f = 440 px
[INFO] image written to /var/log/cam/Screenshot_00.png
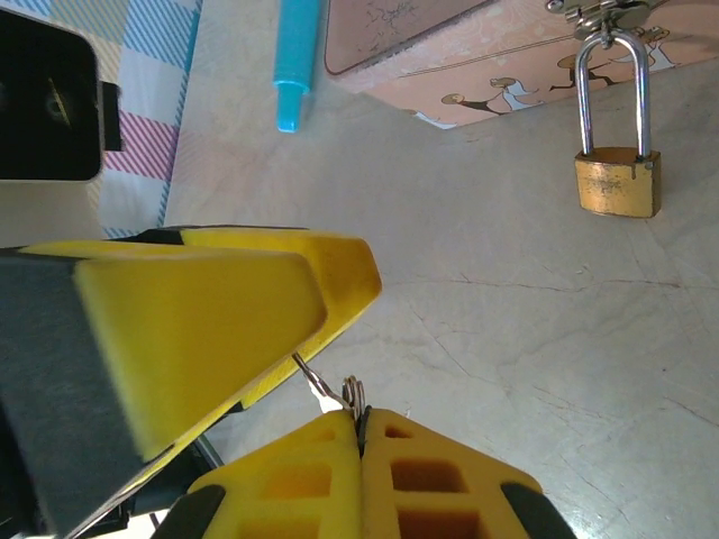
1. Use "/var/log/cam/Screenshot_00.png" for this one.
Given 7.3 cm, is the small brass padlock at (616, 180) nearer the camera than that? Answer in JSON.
{"value": false}
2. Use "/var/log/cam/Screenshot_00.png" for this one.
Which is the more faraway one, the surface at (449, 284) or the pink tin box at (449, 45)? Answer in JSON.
{"value": "surface at (449, 284)"}
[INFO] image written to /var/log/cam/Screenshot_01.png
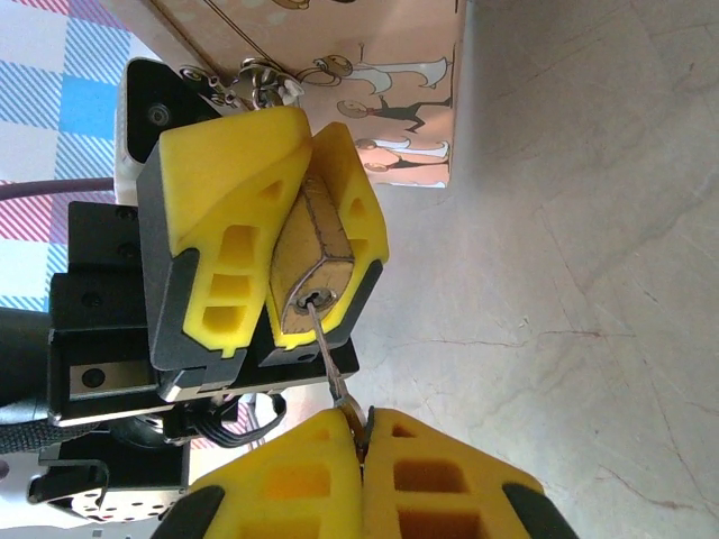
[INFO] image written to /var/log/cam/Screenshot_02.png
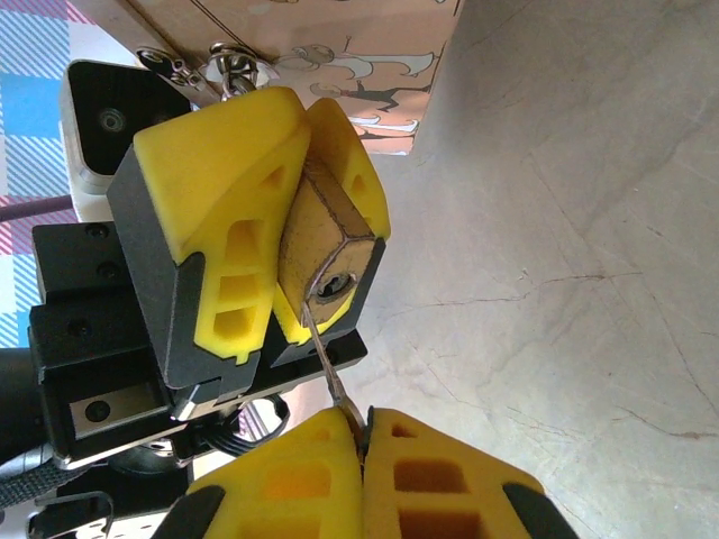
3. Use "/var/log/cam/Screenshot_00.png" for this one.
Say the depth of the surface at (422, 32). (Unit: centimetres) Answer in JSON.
{"value_cm": 17.0}
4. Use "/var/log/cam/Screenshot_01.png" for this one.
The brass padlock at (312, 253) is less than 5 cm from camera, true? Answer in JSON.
{"value": false}
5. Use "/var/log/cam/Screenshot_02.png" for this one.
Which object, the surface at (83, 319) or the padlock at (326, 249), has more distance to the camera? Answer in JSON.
{"value": "surface at (83, 319)"}
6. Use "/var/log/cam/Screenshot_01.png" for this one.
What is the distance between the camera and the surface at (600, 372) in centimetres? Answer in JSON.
{"value_cm": 15.3}
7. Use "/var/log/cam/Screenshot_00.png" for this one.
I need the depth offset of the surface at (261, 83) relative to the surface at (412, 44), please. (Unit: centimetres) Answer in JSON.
{"value_cm": 28.0}
